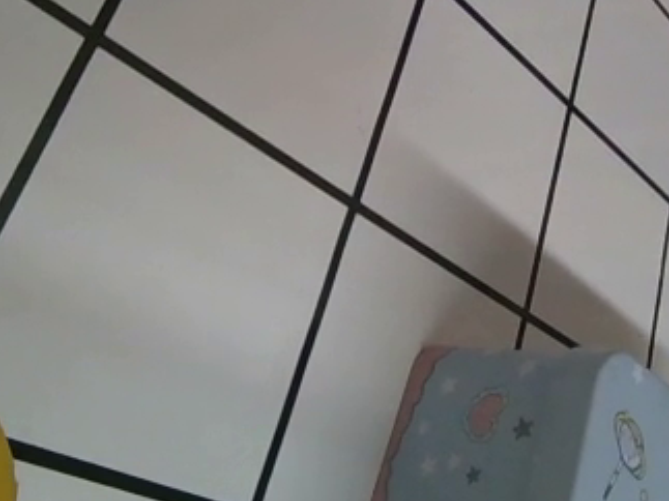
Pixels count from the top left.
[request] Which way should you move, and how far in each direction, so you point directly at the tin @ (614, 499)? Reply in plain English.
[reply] Roughly 6 cm to the right and 12 cm down.
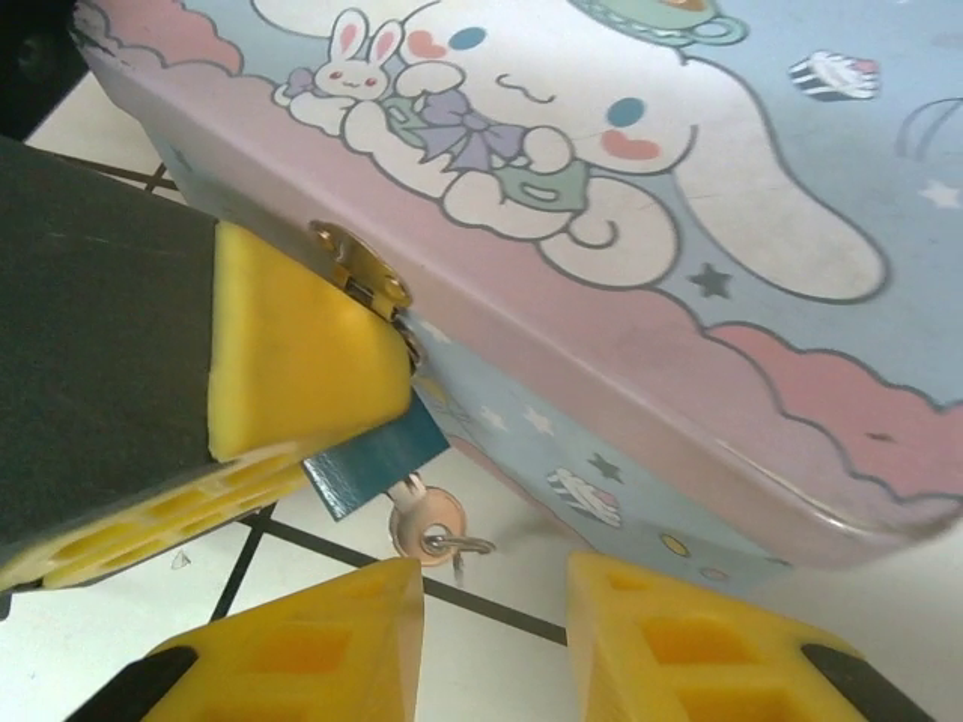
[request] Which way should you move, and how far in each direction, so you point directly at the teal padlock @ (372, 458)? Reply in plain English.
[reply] Roughly 2 cm to the left and 1 cm up.
